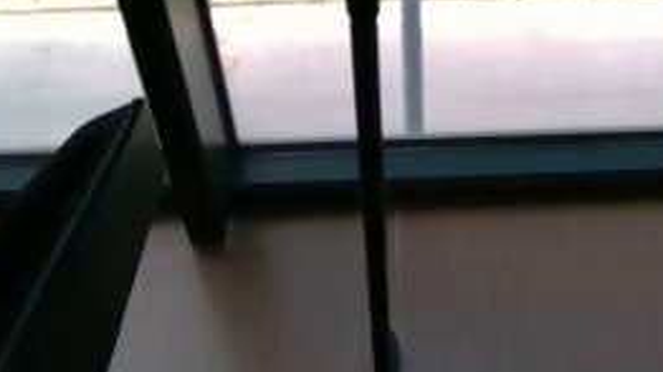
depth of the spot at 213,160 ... 1.5 metres
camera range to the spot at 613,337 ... 1.4 metres
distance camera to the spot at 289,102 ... 1.6 metres
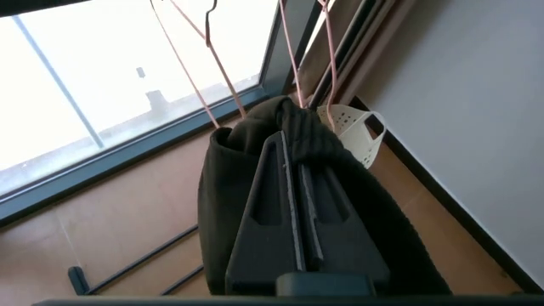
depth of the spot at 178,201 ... 1.3 metres
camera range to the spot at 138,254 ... 1.2 metres
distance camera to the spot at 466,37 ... 1.1 metres
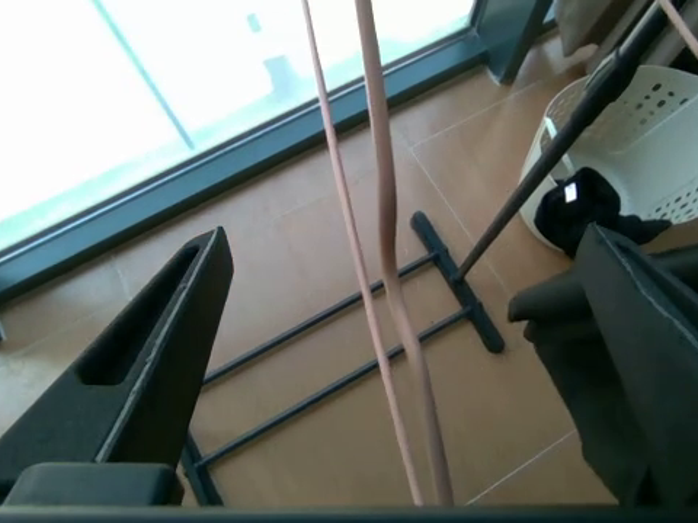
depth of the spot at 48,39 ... 0.9 metres
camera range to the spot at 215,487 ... 1.1 metres
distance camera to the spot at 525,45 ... 1.3 metres
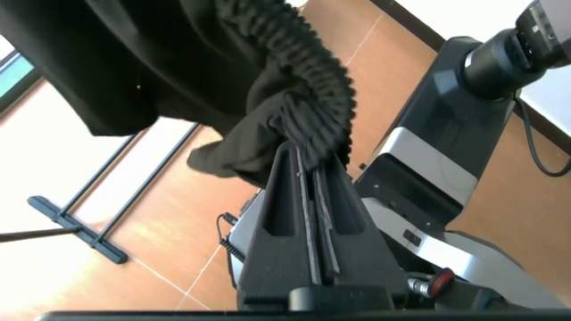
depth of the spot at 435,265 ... 0.4 metres
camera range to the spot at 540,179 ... 1.5 metres
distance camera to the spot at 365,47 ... 1.5 metres
